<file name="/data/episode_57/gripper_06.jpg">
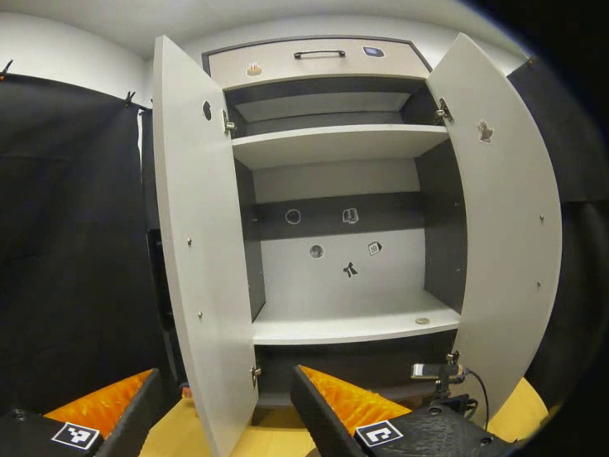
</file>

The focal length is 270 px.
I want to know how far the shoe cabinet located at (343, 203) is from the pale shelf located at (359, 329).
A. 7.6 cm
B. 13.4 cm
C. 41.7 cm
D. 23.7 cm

C.

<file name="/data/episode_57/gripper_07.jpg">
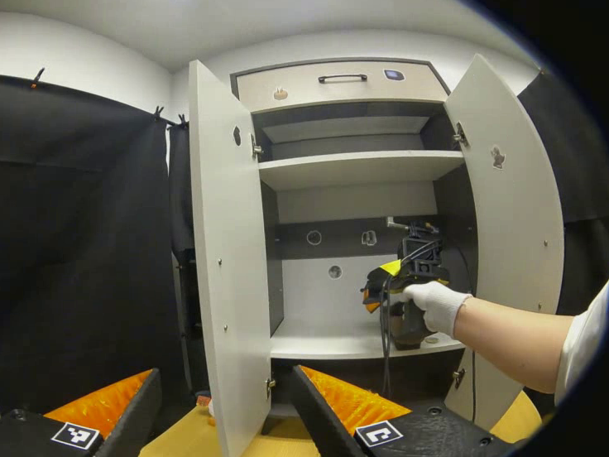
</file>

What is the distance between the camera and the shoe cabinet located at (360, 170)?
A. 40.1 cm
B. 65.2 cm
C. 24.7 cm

B.

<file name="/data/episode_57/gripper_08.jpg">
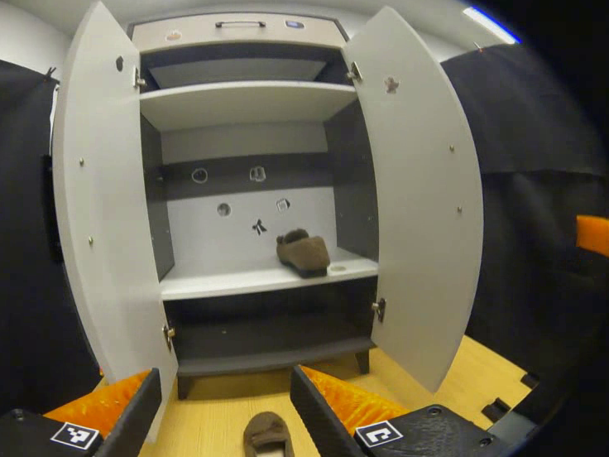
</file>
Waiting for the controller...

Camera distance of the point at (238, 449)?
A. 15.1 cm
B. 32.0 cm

B.

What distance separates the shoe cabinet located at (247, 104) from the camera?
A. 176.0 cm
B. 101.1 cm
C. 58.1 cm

C.

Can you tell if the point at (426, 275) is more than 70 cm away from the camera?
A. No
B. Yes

A.

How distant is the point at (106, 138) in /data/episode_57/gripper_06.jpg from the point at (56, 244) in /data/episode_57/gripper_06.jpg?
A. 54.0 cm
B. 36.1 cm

A.

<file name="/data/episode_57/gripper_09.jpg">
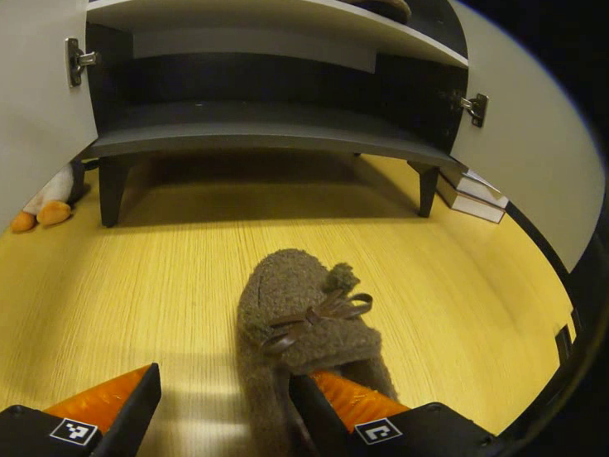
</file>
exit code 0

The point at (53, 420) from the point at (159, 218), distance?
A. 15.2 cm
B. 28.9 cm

B.

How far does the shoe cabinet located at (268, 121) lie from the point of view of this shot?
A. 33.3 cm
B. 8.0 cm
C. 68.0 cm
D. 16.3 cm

A.

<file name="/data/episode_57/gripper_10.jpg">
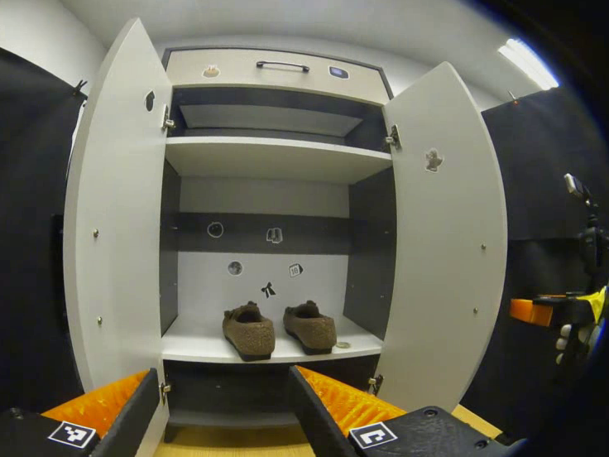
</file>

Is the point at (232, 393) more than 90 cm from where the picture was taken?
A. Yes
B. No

B.

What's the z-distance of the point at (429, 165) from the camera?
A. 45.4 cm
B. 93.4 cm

A.

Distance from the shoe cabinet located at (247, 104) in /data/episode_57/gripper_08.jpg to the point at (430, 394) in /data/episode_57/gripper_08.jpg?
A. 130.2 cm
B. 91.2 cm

B.

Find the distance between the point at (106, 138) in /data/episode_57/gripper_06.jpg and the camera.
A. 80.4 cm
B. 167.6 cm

A.

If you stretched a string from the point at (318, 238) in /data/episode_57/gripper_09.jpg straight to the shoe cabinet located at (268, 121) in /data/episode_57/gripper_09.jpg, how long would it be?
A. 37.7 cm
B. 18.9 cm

B.

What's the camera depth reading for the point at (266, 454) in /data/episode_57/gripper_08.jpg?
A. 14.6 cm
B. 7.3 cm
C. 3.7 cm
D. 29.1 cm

D.

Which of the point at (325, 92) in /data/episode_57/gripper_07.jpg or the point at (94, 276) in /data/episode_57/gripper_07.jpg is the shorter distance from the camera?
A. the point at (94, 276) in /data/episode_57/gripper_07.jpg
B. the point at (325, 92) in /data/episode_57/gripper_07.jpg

B.

